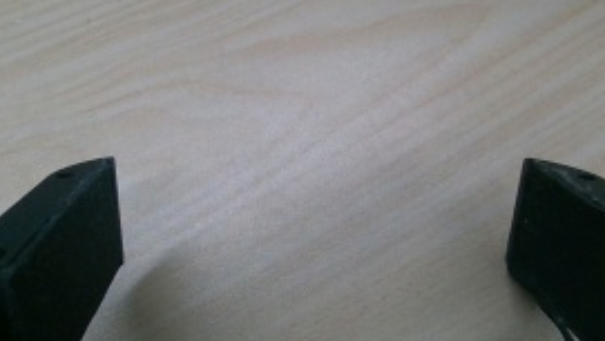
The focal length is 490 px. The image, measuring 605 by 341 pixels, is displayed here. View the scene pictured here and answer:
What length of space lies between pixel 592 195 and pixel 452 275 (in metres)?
0.041

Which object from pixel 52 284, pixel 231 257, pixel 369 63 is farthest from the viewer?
pixel 369 63

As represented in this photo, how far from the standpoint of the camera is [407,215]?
114mm

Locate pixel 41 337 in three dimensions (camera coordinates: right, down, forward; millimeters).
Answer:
(-37, 24, 66)

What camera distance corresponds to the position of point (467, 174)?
0.118 metres

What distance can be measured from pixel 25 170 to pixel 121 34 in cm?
5.0

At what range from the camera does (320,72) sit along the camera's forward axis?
0.134 m

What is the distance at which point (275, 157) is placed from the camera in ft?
0.401

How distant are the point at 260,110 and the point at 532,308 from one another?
78 mm

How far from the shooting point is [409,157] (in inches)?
4.75

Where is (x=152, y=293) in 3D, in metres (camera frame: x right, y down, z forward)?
(-0.034, 0.028, 0.107)

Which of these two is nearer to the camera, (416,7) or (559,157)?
(559,157)

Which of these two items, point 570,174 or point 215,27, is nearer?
point 570,174

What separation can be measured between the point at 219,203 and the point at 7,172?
0.058m

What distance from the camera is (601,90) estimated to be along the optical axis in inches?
4.95

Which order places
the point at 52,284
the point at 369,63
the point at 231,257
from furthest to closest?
the point at 369,63 > the point at 231,257 > the point at 52,284

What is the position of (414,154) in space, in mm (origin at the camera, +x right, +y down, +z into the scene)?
(27, -4, 121)

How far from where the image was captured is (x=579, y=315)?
7.4 centimetres

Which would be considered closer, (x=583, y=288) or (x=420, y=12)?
(x=583, y=288)

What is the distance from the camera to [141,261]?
111 mm

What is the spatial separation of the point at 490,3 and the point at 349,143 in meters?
0.062

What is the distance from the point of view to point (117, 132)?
127mm

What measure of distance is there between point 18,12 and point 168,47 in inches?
2.18
